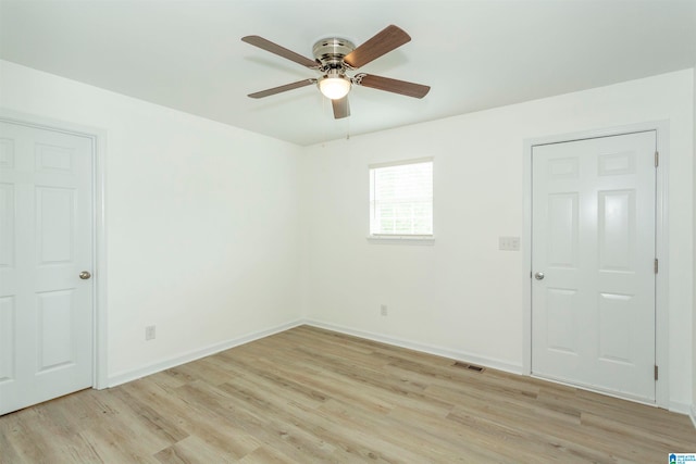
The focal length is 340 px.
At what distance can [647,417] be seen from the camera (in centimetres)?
246

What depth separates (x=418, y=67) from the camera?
246 cm

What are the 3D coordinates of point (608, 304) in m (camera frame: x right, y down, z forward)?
(2.18, 0.61, 2.83)

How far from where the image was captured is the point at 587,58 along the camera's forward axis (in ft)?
7.64

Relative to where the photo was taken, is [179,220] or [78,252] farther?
[179,220]

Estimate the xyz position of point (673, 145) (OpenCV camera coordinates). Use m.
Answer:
(2.47, -0.66, 2.56)

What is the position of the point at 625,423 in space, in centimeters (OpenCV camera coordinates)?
(196, 135, 239)

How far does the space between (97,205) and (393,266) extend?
9.68 ft

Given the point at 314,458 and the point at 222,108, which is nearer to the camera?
the point at 314,458

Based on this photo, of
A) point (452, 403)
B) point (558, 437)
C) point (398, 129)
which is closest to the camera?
point (558, 437)

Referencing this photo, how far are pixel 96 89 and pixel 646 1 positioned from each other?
381 centimetres

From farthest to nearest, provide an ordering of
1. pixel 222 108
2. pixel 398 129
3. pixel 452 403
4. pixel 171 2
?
pixel 398 129
pixel 222 108
pixel 452 403
pixel 171 2

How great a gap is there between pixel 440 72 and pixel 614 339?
259cm

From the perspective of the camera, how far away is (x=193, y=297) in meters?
3.54

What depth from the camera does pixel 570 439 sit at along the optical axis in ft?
7.27

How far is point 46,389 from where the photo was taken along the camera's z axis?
264cm

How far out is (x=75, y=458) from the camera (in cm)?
204

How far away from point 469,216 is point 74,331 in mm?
3687

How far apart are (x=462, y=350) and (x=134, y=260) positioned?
3299 mm

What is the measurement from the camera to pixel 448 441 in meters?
2.20

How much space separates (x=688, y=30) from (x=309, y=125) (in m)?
3.06

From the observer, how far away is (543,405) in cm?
263
